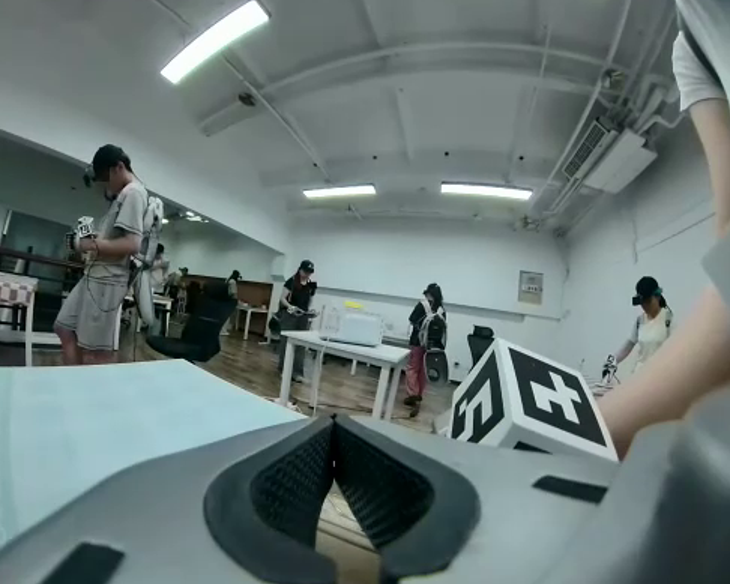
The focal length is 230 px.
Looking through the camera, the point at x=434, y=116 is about 2.37 metres away.
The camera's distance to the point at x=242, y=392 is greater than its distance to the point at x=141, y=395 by 0.16 metres.
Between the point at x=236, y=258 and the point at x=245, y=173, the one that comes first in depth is the point at x=245, y=173.
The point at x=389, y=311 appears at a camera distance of 4.23 metres.
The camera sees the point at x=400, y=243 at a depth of 4.29 metres.
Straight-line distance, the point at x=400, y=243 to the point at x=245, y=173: 3.11 metres.
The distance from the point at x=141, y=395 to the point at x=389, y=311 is 4.06 metres.
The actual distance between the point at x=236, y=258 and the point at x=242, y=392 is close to 5.44 metres.
